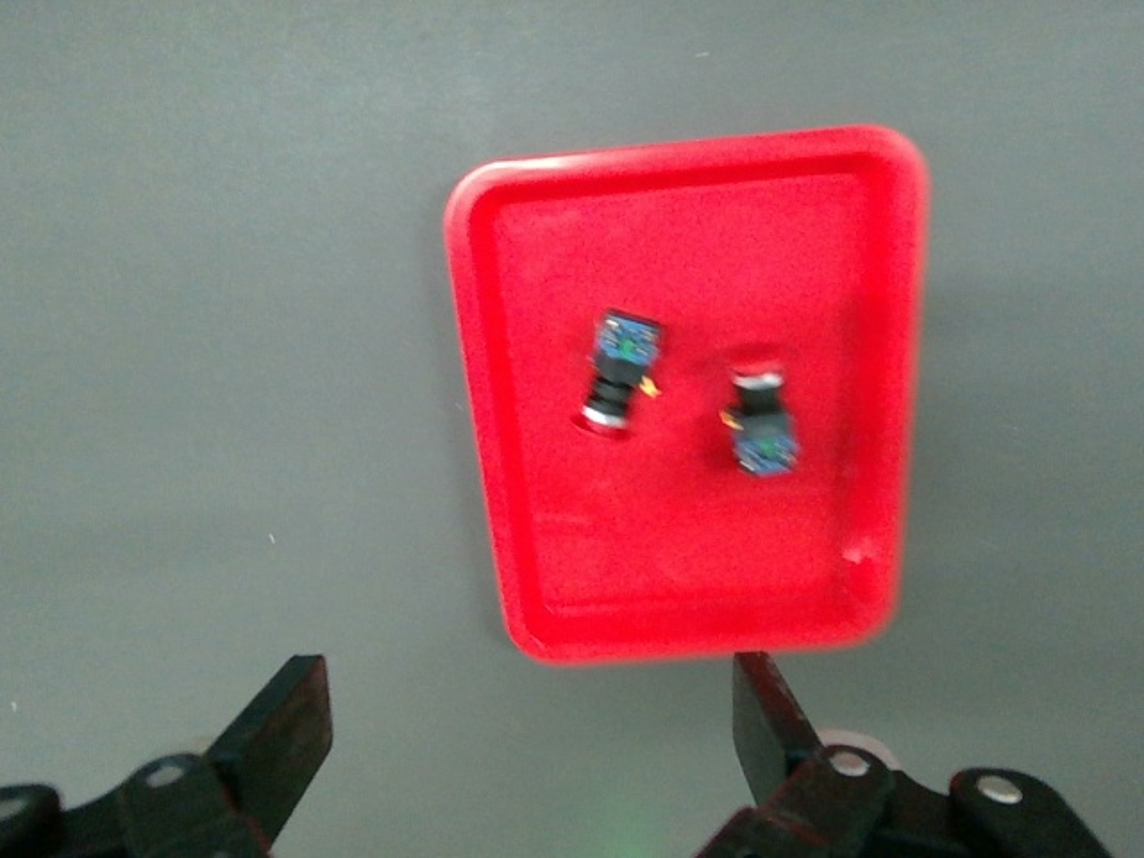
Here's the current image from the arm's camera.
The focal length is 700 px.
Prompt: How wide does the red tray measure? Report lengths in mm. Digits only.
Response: 269

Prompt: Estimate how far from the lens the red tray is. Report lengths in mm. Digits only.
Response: 412

